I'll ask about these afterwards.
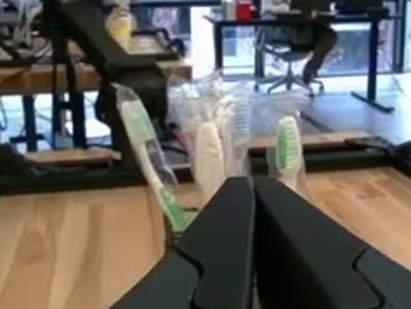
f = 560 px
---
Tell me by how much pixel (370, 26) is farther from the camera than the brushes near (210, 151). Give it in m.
4.103 m

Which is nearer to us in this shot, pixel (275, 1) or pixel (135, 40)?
pixel (135, 40)

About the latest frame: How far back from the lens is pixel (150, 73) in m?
0.667 m

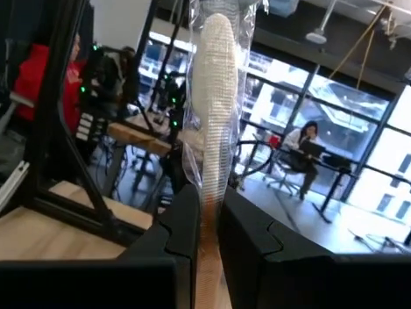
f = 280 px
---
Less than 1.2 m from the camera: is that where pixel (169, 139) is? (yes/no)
no

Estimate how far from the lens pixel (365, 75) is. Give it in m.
4.074 m

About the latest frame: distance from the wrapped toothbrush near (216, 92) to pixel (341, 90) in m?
4.575 m

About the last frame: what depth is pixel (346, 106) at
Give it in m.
4.210 m

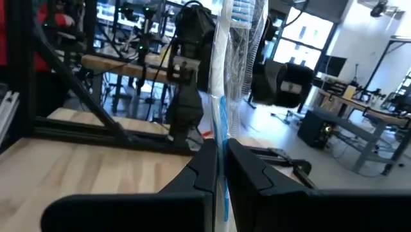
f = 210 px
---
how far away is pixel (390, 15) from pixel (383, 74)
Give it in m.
2.098 m

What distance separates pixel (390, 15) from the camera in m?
4.451 m

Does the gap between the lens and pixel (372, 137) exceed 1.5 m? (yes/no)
yes

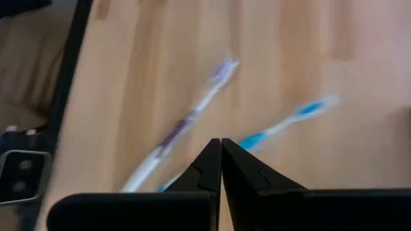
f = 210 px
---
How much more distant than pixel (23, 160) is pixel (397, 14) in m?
0.036 m

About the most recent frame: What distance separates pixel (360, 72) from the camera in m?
0.218 m

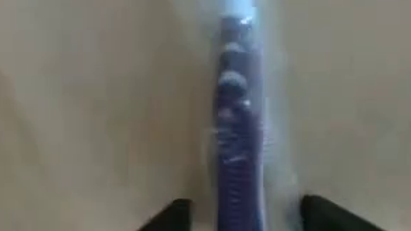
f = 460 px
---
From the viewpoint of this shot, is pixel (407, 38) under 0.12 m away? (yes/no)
yes

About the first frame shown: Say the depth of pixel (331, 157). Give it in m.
0.793 m

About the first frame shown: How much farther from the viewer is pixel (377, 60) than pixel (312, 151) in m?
3.615 m

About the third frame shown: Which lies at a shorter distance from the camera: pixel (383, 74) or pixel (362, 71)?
pixel (383, 74)

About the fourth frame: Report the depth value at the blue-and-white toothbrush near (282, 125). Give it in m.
0.209 m

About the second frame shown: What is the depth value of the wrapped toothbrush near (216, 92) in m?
0.098 m

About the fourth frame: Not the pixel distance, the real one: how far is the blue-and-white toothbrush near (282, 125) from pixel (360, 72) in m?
0.103 m

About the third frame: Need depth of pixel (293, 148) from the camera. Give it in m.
2.796 m

